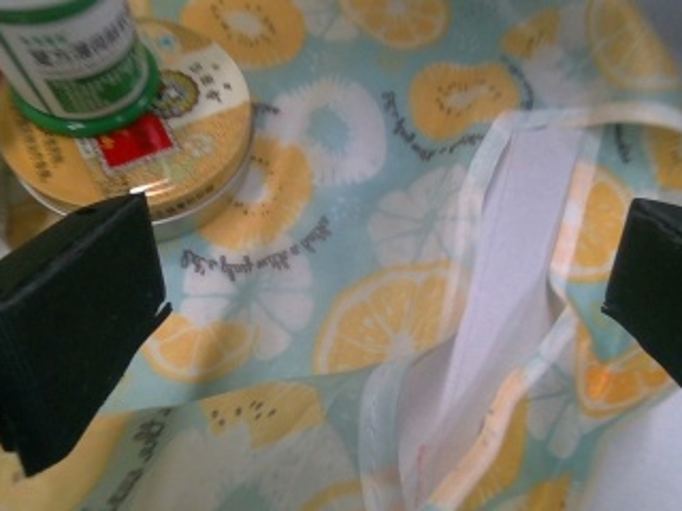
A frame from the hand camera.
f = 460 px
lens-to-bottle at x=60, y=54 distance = 0.11 m.
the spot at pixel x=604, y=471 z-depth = 0.14 m.
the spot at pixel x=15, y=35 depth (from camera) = 0.10 m.
